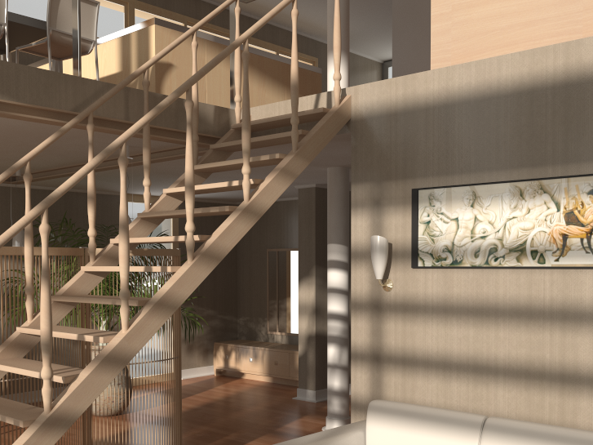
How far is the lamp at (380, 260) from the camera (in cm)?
456.5
